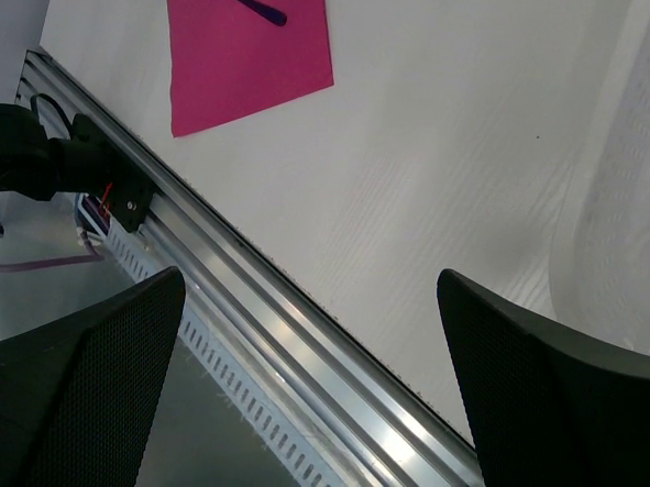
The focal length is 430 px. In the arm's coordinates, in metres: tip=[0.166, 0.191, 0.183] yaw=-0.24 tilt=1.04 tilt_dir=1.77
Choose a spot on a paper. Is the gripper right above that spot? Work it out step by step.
Paper: at (240, 66)
Spot straight below the gripper: (462, 255)
Offset right in the image ≈ -0.205 m
Offset up in the image ≈ 0.171 m
Image right, in the arm's axes = (cos(yaw), sin(yaw)) = (cos(-0.24), sin(-0.24)) = (0.971, -0.238)
Image up, in the arm's axes = (-sin(yaw), cos(yaw)) = (0.238, 0.971)
Move = offset right · image right + offset up · image up = -0.205 · (0.971, -0.238) + 0.171 · (0.238, 0.971) = (-0.158, 0.215) m
Target = tip + move = (0.166, 0.191) + (-0.158, 0.215) = (0.008, 0.406) m
Length of the move = √((-0.158)² + 0.215²) = 0.267 m
Lined up (within 0.02 m)? 0.267 ≥ 0.02, so no
